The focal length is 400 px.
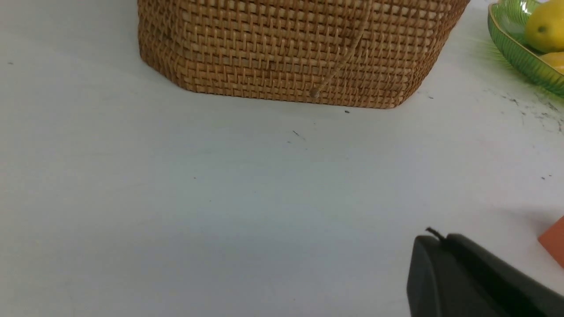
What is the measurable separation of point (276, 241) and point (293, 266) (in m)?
0.018

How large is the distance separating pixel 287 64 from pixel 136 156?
132mm

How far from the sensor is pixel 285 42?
295mm

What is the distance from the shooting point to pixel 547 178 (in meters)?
0.368

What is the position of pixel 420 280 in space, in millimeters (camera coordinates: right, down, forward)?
(35, 31, 104)

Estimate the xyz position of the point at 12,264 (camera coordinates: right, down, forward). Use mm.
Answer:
(-131, 49, 191)

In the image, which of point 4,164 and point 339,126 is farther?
point 339,126

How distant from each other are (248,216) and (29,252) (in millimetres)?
116

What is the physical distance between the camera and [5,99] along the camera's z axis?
0.266 metres

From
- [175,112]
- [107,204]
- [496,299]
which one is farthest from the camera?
[175,112]

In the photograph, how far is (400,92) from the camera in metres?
0.349

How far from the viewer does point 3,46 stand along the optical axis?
0.996ft

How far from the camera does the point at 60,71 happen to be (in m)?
0.300

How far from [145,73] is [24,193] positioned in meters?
0.142

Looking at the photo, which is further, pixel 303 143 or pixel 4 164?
pixel 303 143

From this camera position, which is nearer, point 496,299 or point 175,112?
point 496,299

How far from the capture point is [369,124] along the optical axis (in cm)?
35.2

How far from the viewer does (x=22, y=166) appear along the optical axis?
0.232 m

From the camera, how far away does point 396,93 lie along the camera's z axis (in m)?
0.348

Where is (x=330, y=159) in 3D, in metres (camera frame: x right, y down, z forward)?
(0.035, -0.003, 0.307)

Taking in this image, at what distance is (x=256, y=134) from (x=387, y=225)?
117 mm

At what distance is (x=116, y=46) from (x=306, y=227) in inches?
9.07

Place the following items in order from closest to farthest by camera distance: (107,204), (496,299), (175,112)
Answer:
(496,299) → (107,204) → (175,112)
